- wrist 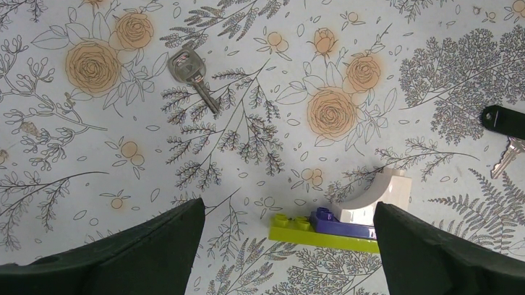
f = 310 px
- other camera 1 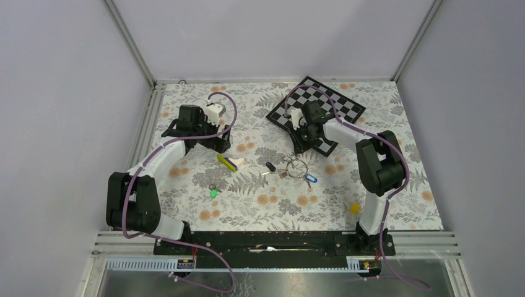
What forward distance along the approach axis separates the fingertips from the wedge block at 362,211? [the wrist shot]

Around 3.8 centimetres forward.

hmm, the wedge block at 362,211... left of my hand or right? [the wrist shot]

Looks like right.

